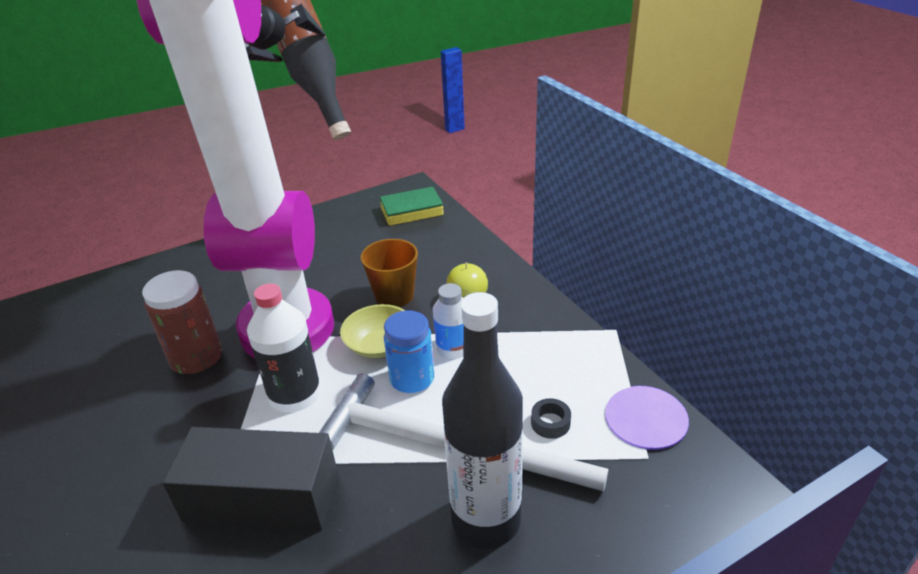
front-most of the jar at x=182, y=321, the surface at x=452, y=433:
The surface at x=452, y=433.
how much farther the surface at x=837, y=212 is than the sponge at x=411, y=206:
145 centimetres.
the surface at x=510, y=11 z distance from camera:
424 centimetres.
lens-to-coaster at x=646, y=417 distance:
85 centimetres.
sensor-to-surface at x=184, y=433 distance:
87 centimetres.
